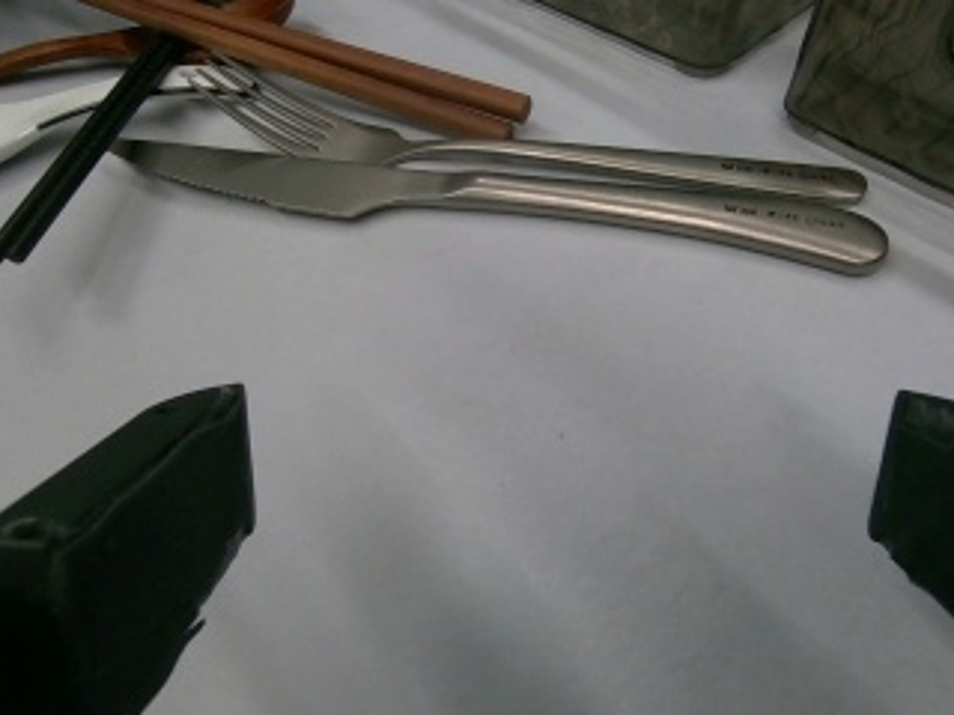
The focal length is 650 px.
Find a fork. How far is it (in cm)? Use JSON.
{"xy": [290, 123], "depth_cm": 20.7}
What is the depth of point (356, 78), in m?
0.201
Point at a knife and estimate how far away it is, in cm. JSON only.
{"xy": [812, 233], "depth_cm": 15.7}
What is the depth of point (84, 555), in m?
0.053
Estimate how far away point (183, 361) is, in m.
0.159
